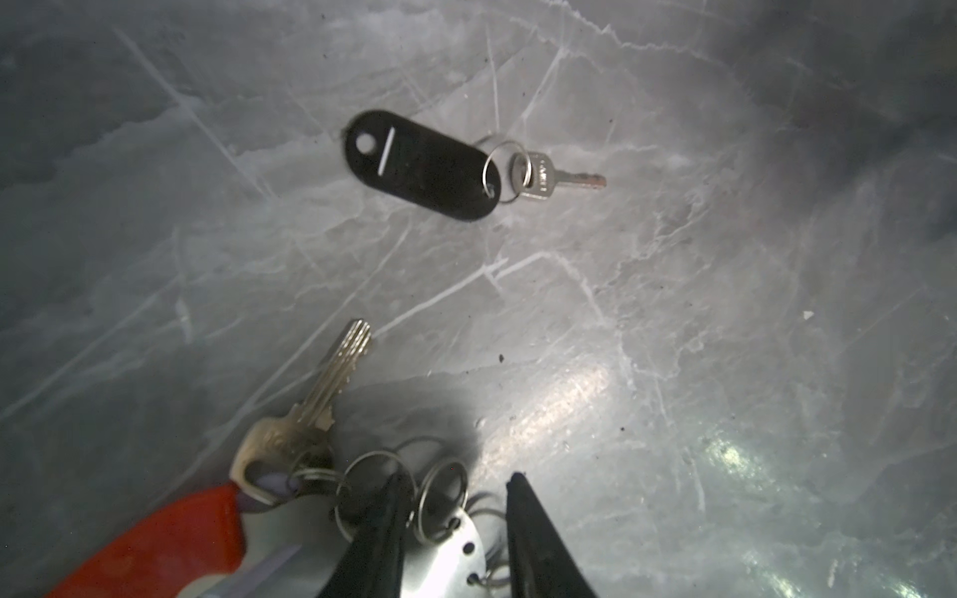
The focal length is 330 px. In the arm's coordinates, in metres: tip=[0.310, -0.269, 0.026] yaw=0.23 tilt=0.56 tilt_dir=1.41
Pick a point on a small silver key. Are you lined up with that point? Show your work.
Small silver key: at (546, 177)
Spot straight below the gripper: (445, 472)
Offset right in the image ≈ 0.033 m
Offset up in the image ≈ 0.091 m
Image right, in the arm's axes = (cos(yaw), sin(yaw)) = (cos(0.23), sin(0.23)) = (0.974, 0.228)
Image up, in the arm's axes = (-sin(yaw), cos(yaw)) = (-0.228, 0.974)
Move = offset right × image right + offset up × image up = 0.033 × (0.974, 0.228) + 0.091 × (-0.228, 0.974) = (0.011, 0.096) m
Goal = tip + move = (0.310, -0.269) + (0.011, 0.096) = (0.321, -0.173) m
Length of the move = √(0.011² + 0.096²) = 0.097 m
Lined up (within 0.02 m)? 0.097 ≥ 0.02, so no
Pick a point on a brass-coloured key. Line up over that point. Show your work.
Brass-coloured key: at (280, 439)
Spot straight below the gripper: (445, 472)
Offset right in the image ≈ -0.049 m
Offset up in the image ≈ 0.015 m
Image right, in the arm's axes = (cos(yaw), sin(yaw)) = (cos(0.23), sin(0.23)) = (0.974, 0.228)
Image up, in the arm's axes = (-sin(yaw), cos(yaw)) = (-0.228, 0.974)
Move = offset right × image right + offset up × image up = -0.049 × (0.974, 0.228) + 0.015 × (-0.228, 0.974) = (-0.051, 0.003) m
Goal = tip + move = (0.310, -0.269) + (-0.051, 0.003) = (0.259, -0.266) m
Length of the move = √((-0.051)² + 0.003²) = 0.051 m
Lined up before the move (within 0.02 m)? 0.051 ≥ 0.02, so no
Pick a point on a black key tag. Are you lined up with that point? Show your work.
Black key tag: at (403, 158)
Spot straight below the gripper: (445, 472)
Offset right in the image ≈ -0.014 m
Offset up in the image ≈ 0.092 m
Image right, in the arm's axes = (cos(yaw), sin(yaw)) = (cos(0.23), sin(0.23)) = (0.974, 0.228)
Image up, in the arm's axes = (-sin(yaw), cos(yaw)) = (-0.228, 0.974)
Move = offset right × image right + offset up × image up = -0.014 × (0.974, 0.228) + 0.092 × (-0.228, 0.974) = (-0.035, 0.086) m
Goal = tip + move = (0.310, -0.269) + (-0.035, 0.086) = (0.275, -0.183) m
Length of the move = √((-0.035)² + 0.086²) = 0.093 m
Lined up (within 0.02 m)? 0.093 ≥ 0.02, so no
